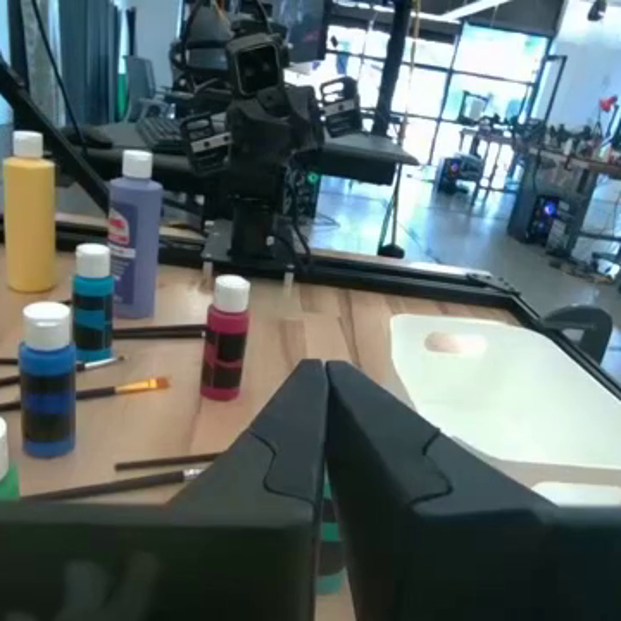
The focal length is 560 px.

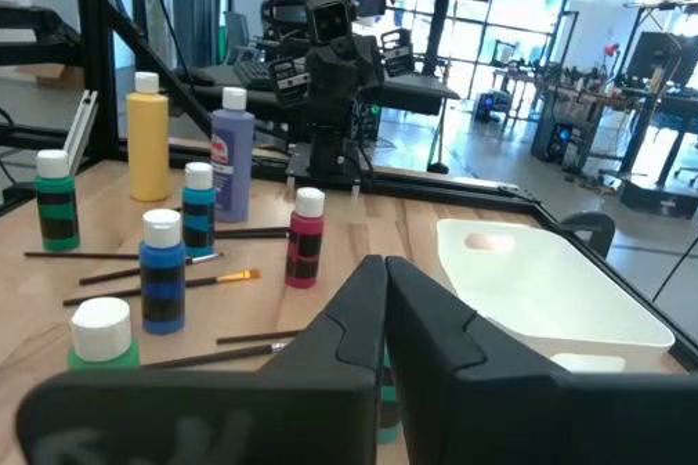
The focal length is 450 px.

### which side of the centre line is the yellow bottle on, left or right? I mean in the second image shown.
left

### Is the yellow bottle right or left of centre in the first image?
left

